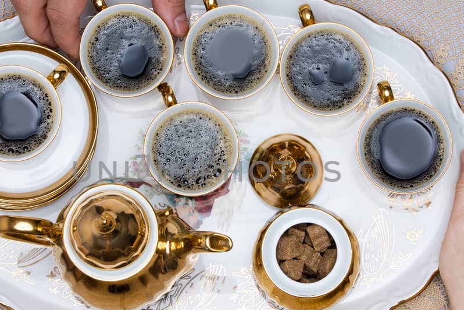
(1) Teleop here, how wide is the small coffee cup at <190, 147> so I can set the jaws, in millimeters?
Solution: Just about 66mm.
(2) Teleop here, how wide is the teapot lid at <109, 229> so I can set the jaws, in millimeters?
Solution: Just about 51mm.
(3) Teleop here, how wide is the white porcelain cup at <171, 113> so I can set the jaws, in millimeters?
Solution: Just about 65mm.
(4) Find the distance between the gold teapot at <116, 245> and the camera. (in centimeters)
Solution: Maybe 42.5cm.
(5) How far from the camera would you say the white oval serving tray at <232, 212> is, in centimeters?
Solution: It's 50.0cm away.
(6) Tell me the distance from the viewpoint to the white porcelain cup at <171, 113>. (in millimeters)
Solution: 482mm from the camera.
